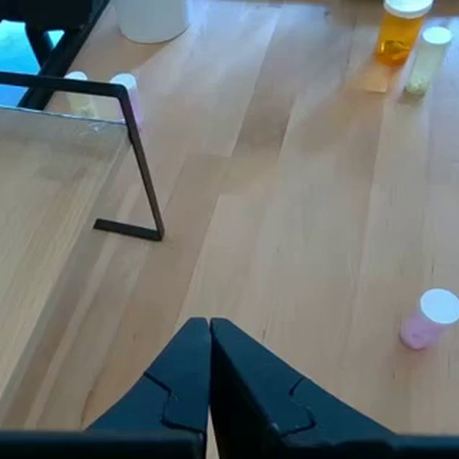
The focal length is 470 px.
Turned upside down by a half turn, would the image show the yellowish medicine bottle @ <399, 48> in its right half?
No
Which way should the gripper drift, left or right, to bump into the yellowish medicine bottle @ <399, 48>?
Right
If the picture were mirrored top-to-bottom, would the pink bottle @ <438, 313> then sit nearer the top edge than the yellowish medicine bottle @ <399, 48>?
Yes
